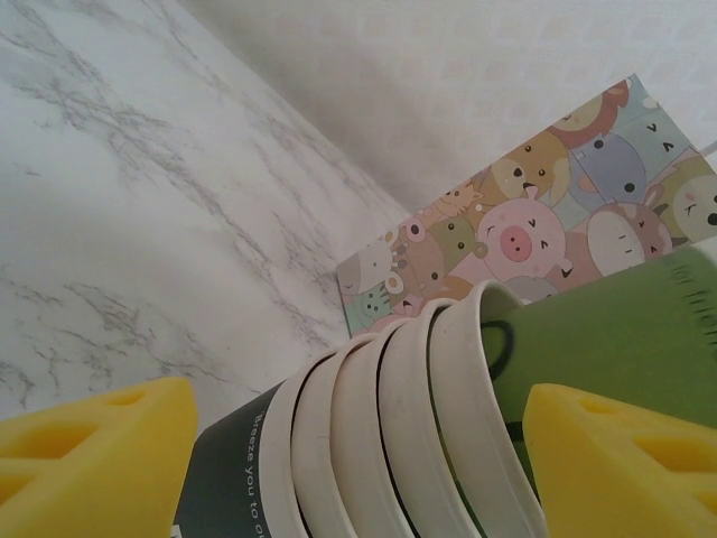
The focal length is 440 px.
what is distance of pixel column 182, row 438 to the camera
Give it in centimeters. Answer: Depth: 9.0 cm.
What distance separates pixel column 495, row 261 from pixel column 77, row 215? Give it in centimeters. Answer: Roughly 26.3 cm.
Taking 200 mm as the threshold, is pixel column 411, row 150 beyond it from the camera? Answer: yes
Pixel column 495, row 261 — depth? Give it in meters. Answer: 0.311 m, roughly.
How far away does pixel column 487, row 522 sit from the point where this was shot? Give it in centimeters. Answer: 10.8 cm or so.
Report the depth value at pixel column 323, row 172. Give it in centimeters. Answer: Roughly 48.6 cm from the viewpoint.
